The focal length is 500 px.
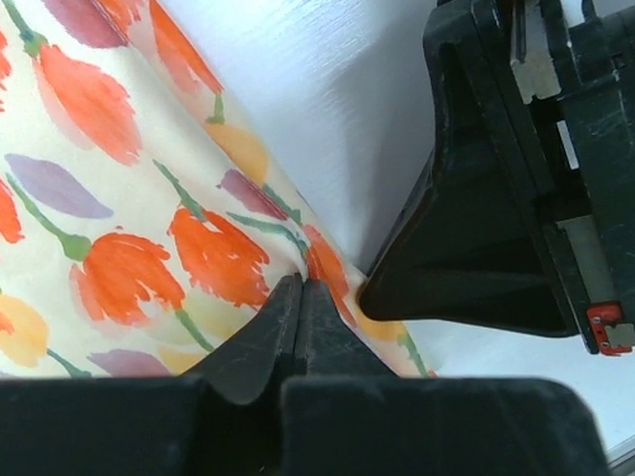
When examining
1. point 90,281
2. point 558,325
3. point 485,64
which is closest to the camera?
point 485,64

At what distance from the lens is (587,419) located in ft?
0.106

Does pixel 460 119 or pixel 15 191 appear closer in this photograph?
pixel 460 119

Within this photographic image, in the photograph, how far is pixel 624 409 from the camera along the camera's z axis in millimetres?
243

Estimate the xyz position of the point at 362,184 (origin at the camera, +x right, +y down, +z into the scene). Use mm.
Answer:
(17, -20, 184)

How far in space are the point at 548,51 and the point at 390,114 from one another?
0.093 metres

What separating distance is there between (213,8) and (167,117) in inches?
1.50

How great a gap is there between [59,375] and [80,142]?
8.4 centimetres

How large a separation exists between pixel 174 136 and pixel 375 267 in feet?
0.278

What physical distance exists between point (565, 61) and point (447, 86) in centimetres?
2.8

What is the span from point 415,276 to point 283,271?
0.046 m

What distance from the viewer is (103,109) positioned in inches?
5.94

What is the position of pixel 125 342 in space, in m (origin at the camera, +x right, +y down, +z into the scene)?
(-0.068, 0.037, 0.177)

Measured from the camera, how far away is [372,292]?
0.586 ft

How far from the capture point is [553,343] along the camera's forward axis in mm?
222

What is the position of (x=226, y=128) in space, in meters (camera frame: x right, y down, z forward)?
(-0.030, -0.036, 0.162)

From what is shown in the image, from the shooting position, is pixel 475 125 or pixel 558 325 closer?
pixel 475 125

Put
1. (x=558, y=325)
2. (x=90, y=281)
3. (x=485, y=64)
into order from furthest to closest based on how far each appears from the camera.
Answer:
1. (x=90, y=281)
2. (x=558, y=325)
3. (x=485, y=64)

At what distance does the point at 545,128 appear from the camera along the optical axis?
10.9 cm

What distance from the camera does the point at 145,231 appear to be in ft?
0.546

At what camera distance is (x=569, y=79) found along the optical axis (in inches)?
3.44

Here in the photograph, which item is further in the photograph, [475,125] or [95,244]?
[95,244]

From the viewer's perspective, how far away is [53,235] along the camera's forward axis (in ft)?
0.536
